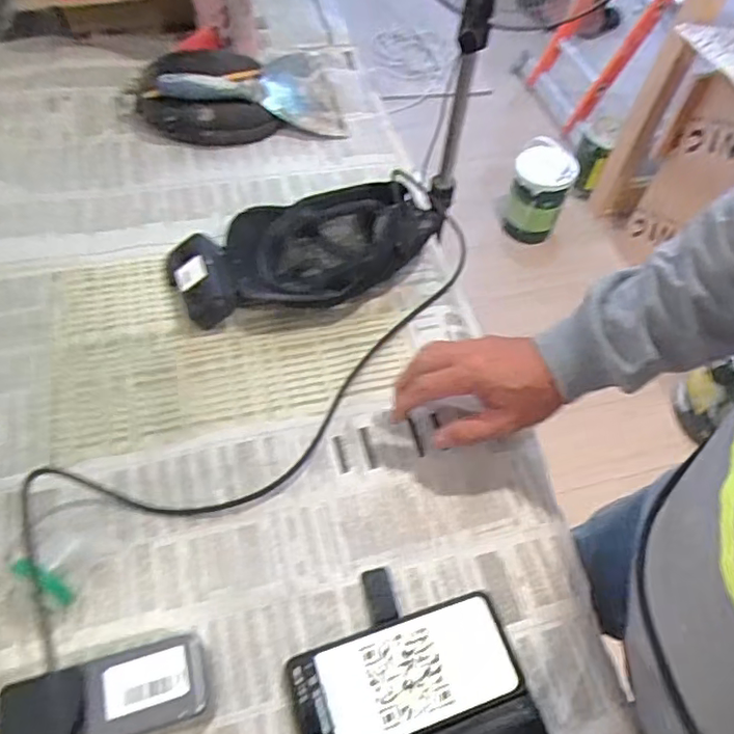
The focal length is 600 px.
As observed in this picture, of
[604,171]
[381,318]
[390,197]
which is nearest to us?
[381,318]

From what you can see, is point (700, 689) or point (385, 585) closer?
point (700, 689)

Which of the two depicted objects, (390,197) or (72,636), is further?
(390,197)

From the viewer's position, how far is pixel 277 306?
633 millimetres

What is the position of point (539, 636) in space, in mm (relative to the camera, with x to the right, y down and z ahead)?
(136, 214, 466)

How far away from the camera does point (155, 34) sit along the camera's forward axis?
88.1cm

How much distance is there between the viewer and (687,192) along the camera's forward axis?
1.555 meters

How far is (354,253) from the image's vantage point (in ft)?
2.265

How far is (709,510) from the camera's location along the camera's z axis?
35.6cm

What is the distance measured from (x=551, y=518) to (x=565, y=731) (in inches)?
6.54

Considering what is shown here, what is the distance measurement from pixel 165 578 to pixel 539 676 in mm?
303

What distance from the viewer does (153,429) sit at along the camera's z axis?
21.93 inches

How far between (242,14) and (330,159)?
23.6 cm

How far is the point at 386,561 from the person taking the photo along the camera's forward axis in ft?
1.632

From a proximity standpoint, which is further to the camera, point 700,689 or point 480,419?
point 480,419

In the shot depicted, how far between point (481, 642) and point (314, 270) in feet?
1.344

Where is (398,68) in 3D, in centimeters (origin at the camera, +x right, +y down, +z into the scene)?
(11.3, -107.8, 221.5)

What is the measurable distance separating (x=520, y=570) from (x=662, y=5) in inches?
84.76

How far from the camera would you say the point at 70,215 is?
69.9cm

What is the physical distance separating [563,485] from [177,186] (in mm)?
1095

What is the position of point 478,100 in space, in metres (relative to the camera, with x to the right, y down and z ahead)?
(0.426, -1.019, 2.335)

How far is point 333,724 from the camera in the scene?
1.373 feet

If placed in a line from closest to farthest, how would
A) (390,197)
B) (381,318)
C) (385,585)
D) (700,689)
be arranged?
(700,689)
(385,585)
(381,318)
(390,197)
